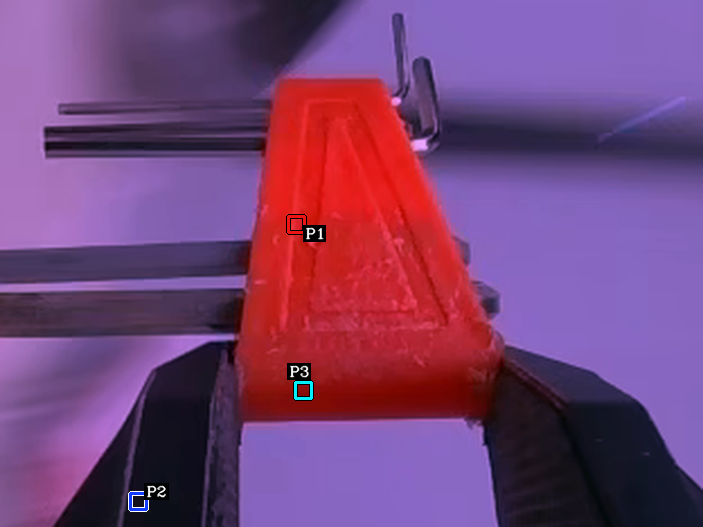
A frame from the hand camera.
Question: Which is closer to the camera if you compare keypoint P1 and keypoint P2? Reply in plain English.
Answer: Pretty sure it's keypoint P2.

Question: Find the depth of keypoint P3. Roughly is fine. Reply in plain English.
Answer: Somewhere near 91 mm.

